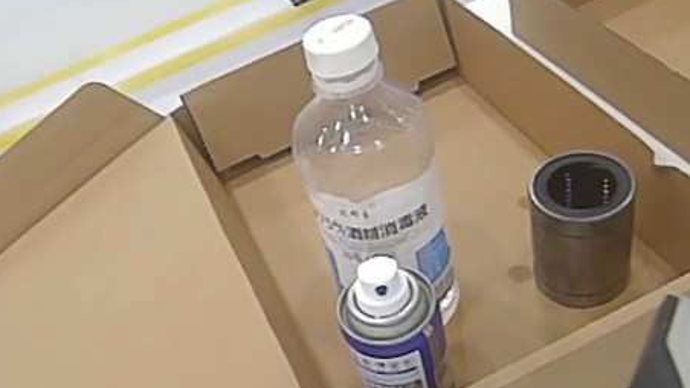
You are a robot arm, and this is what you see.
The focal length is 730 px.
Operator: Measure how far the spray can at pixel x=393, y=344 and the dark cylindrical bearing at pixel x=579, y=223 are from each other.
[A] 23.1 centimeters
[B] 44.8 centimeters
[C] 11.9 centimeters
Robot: C
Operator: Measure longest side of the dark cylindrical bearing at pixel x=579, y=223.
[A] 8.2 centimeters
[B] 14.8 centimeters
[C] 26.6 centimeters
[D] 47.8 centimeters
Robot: A
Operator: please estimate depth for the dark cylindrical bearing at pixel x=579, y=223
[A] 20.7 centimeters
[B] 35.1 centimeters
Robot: B
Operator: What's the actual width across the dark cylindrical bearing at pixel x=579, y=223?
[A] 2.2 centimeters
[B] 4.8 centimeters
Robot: B
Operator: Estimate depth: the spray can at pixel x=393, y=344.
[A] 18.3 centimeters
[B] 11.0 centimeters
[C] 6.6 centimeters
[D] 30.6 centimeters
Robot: D
